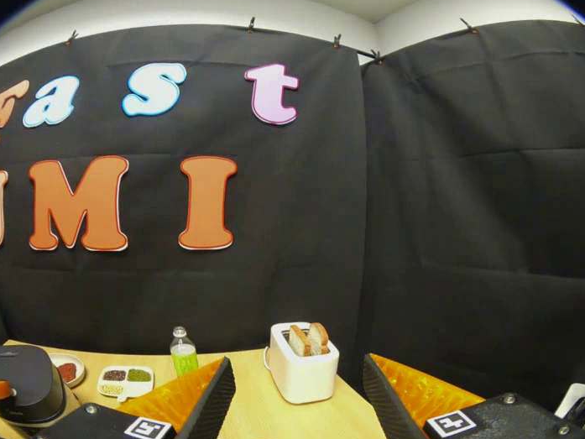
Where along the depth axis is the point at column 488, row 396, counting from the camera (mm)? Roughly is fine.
441 millimetres
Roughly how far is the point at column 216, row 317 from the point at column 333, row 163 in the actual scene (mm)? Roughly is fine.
704 millimetres
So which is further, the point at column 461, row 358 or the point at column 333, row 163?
the point at column 333, row 163
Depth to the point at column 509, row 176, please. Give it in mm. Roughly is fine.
540 millimetres
